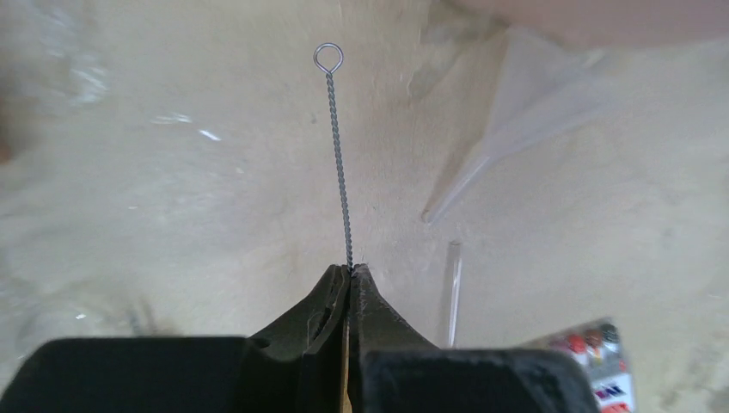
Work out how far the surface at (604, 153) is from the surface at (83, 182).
0.286 m
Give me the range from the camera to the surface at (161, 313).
0.203 m
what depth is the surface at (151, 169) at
0.186 m
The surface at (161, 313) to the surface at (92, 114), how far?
0.109 m
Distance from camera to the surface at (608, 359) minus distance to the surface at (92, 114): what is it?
0.061 m
